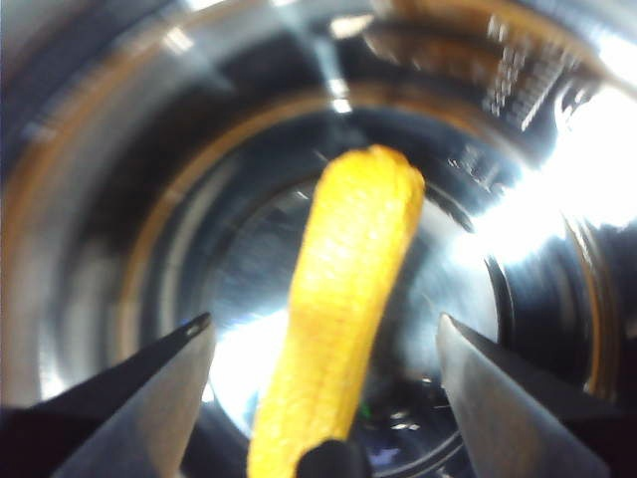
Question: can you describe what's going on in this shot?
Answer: a long yellow-orange object, maybe a toy corn cob, is lying in a shiny round metal container. dark gripper fingers poke in from the bottom of the frame, and bright light reflects off the metal.

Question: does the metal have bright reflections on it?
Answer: yes, several

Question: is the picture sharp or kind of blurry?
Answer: kind of blurry

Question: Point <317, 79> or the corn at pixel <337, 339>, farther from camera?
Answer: Between point <317, 79> and the corn at pixel <337, 339>, the greater distance from the camera belongs to point <317, 79>.

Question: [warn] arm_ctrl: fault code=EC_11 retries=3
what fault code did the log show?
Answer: EC_11

